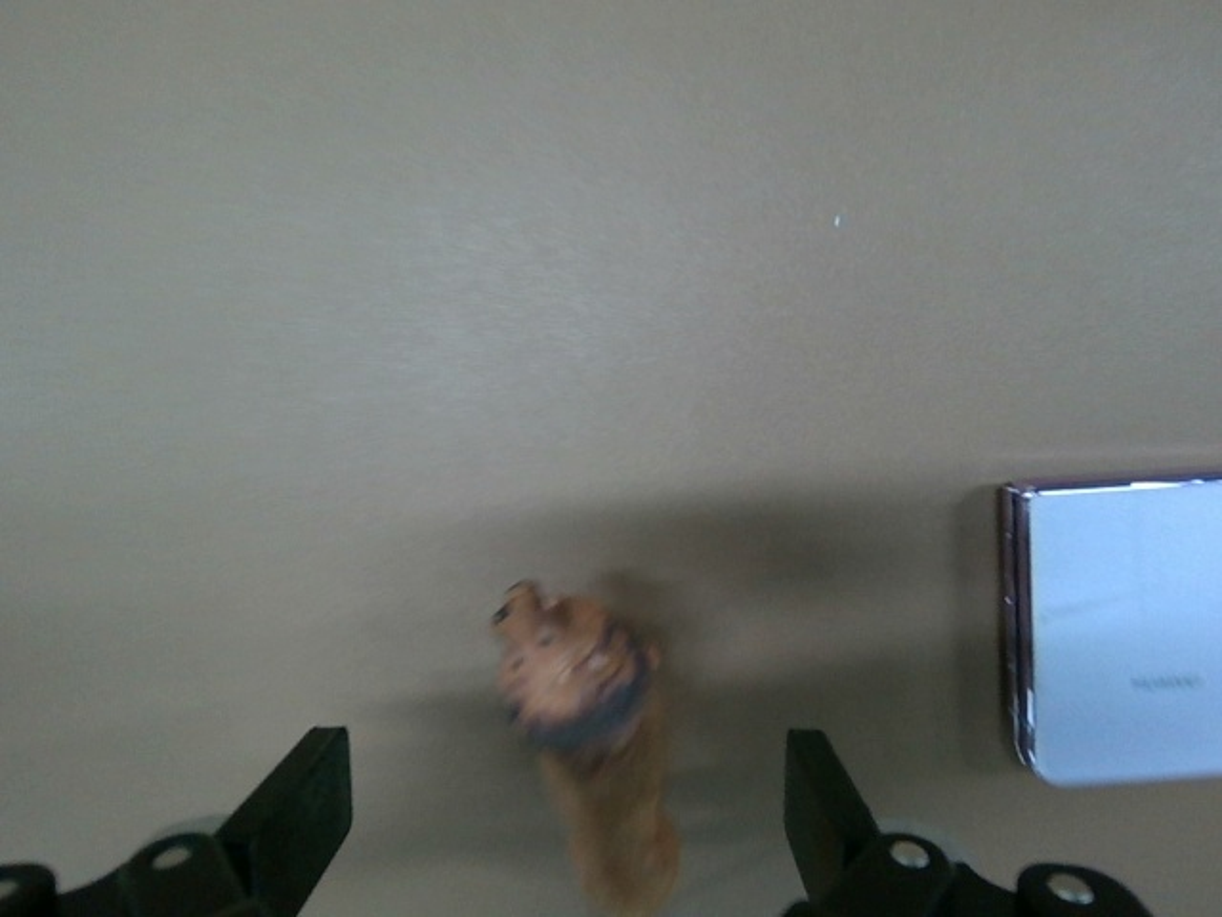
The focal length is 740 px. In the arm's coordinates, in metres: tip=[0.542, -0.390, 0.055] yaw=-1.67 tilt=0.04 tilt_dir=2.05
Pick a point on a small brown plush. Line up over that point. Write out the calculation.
Small brown plush: at (575, 679)
Spot straight below the gripper: (573, 731)
Offset right in the image ≈ 0.001 m
Offset up in the image ≈ 0.012 m
Image right, in the arm's axes = (cos(yaw), sin(yaw)) = (cos(-1.67), sin(-1.67)) = (-0.099, -0.995)
Image up, in the arm's axes = (-sin(yaw), cos(yaw)) = (0.995, -0.099)
Move = offset right × image right + offset up × image up = 0.001 × (-0.099, -0.995) + 0.012 × (0.995, -0.099) = (0.012, -0.002) m
Target = tip + move = (0.542, -0.390) + (0.012, -0.002) = (0.554, -0.392) m
Length of the move = √(0.012² + (-0.002)²) = 0.012 m
Lined up before moving (within 0.02 m)? 0.012 < 0.02, so yes
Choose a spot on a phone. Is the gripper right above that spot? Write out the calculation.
Phone: at (1110, 562)
Spot straight below the gripper: (573, 731)
Offset right in the image ≈ 0.149 m
Offset up in the image ≈ 0.028 m
Image right, in the arm's axes = (cos(yaw), sin(yaw)) = (cos(-1.67), sin(-1.67)) = (-0.099, -0.995)
Image up, in the arm's axes = (-sin(yaw), cos(yaw)) = (0.995, -0.099)
Move = offset right × image right + offset up × image up = 0.149 × (-0.099, -0.995) + 0.028 × (0.995, -0.099) = (0.013, -0.151) m
Target = tip + move = (0.542, -0.390) + (0.013, -0.151) = (0.555, -0.541) m
Length of the move = √(0.013² + (-0.151)²) = 0.152 m
Lined up (within 0.02 m)? 0.152 ≥ 0.02, so no
